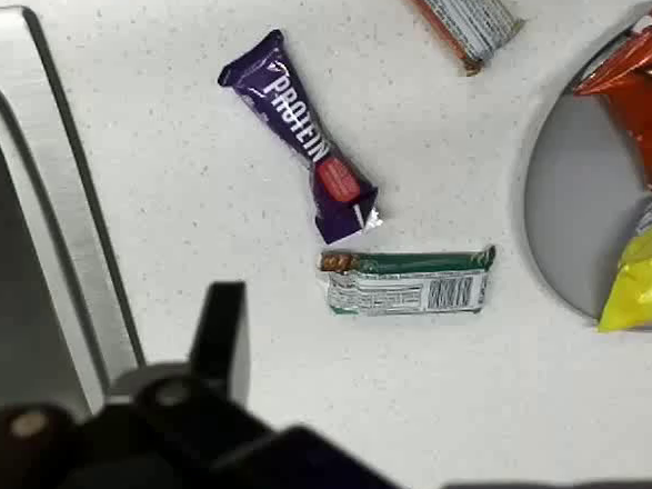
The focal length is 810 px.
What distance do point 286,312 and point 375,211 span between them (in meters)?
0.10

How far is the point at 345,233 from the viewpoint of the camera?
0.55m

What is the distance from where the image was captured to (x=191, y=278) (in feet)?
1.89

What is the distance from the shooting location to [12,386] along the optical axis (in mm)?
746

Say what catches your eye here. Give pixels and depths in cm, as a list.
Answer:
- green-white granola bar (413, 283): 57.8 cm

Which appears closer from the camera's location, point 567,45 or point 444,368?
point 567,45

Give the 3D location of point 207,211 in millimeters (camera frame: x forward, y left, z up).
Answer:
(554, 82, 23)

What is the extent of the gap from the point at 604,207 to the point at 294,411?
0.28 m

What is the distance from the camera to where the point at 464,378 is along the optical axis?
65.4 cm

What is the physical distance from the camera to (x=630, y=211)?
60.3cm

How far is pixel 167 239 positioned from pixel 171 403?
458 millimetres

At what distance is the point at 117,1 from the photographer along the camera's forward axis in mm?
483

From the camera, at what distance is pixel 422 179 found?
568mm

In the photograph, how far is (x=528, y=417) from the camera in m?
0.68

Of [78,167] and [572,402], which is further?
[572,402]

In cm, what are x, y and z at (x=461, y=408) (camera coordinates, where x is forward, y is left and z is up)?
(66.8, -11.0, -13.3)

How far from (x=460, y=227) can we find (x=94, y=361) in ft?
0.93

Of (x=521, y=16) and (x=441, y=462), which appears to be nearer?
(x=521, y=16)
